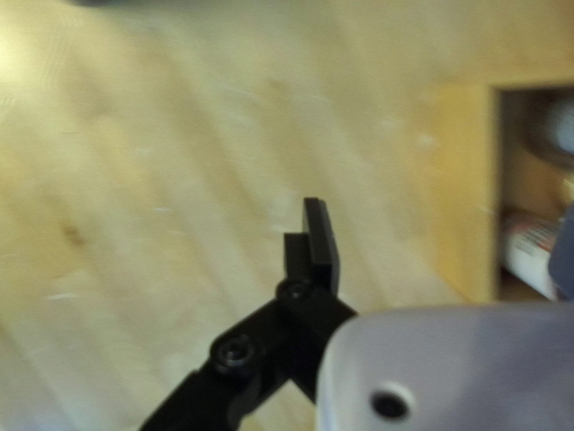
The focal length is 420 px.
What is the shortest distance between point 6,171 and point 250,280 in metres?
0.195

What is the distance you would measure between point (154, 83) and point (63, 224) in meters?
0.126

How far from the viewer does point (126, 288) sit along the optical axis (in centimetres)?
32.3

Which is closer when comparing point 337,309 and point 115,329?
point 337,309

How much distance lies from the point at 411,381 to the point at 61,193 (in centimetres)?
29.7

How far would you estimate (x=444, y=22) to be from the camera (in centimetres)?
29.2

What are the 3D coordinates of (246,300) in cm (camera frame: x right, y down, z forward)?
(-3.2, 6.8, 33.3)

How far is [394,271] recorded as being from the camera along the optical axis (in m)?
0.336

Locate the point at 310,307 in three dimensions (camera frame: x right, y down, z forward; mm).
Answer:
(6, 24, 109)

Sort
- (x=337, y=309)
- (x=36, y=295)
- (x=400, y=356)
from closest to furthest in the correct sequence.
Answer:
(x=400, y=356) < (x=337, y=309) < (x=36, y=295)

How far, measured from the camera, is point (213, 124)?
11.70 inches

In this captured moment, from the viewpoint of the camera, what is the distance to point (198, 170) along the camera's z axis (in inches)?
12.00

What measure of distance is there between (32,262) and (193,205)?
0.131 m

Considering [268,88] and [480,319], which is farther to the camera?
[268,88]

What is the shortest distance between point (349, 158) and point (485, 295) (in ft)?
0.424

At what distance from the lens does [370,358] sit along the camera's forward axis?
0.270ft

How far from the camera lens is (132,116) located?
29.2 cm

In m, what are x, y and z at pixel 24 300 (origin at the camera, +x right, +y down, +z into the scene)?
(-0.204, 0.066, 0.320)

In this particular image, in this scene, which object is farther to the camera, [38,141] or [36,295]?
[36,295]

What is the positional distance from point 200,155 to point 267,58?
0.083m

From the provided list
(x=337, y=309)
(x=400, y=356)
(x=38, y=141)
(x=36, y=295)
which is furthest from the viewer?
(x=36, y=295)

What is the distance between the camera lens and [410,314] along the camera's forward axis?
0.094 meters

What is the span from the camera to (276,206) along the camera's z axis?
316 millimetres
